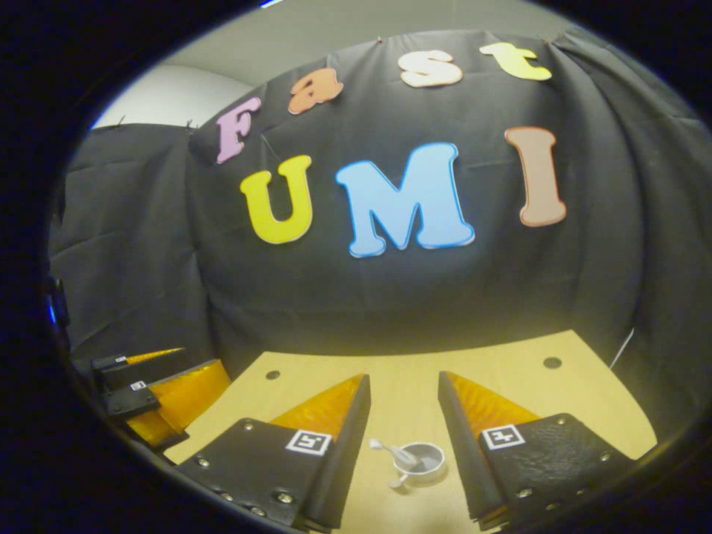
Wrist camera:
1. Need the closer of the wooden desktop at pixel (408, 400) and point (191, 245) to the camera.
I'd say the wooden desktop at pixel (408, 400).
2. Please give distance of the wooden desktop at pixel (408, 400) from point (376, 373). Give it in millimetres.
~160 millimetres
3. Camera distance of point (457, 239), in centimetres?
Somewhere near 56.6 centimetres.
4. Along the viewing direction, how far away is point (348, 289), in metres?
About 0.715 metres.
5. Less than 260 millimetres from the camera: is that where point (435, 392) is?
no
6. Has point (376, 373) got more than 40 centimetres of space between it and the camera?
yes
